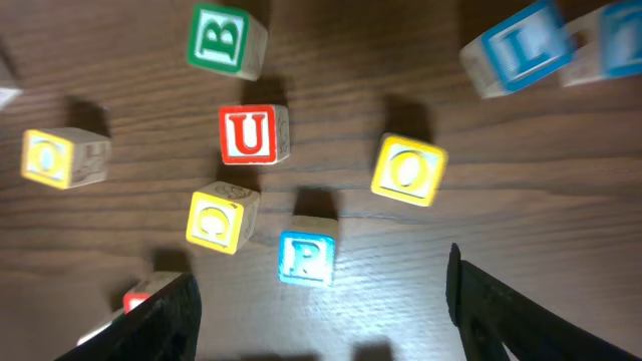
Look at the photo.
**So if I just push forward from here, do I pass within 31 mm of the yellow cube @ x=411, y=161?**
No

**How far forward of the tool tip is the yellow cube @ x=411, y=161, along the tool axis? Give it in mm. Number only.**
75

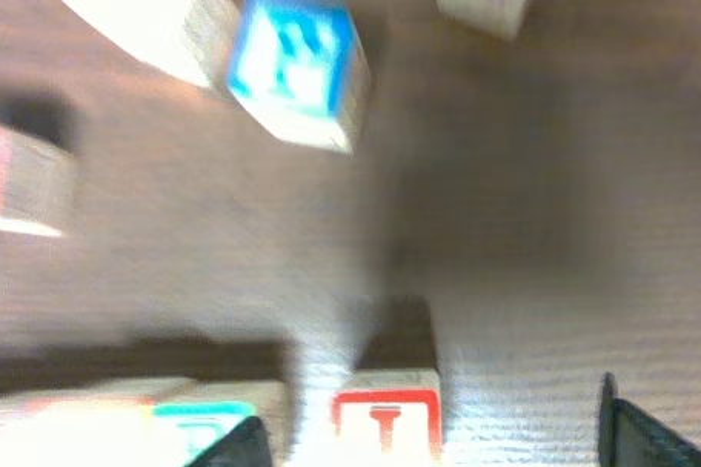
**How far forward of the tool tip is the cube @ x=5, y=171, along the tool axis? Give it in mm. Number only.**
73

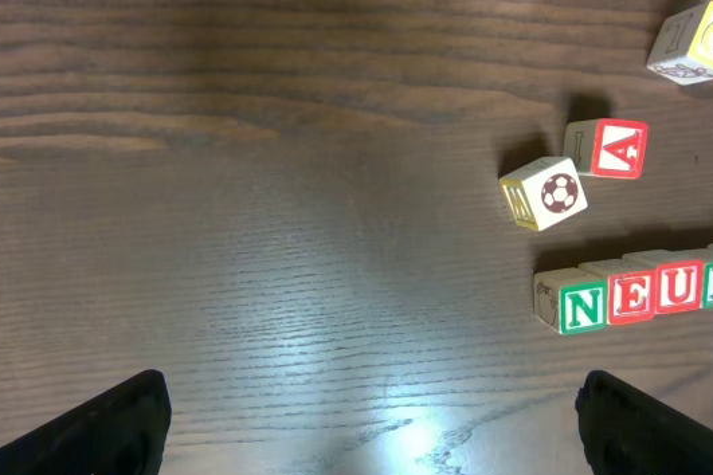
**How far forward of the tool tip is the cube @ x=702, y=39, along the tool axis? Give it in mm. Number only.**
181

